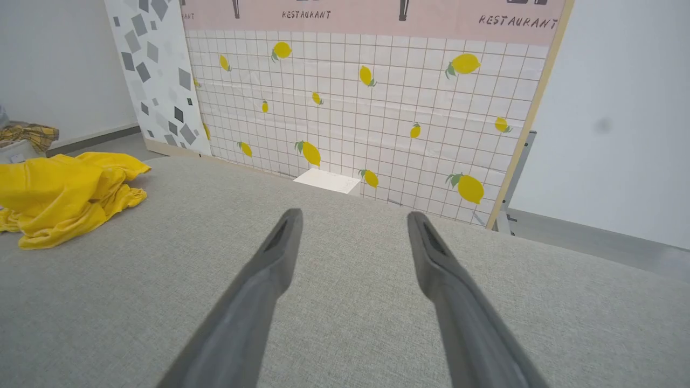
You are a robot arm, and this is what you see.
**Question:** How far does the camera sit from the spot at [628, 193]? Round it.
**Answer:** 79 cm

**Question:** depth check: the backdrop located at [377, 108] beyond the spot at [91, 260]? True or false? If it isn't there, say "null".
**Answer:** true

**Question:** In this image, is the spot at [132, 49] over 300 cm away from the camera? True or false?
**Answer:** false

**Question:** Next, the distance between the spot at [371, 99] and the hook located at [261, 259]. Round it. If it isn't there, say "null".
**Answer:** null

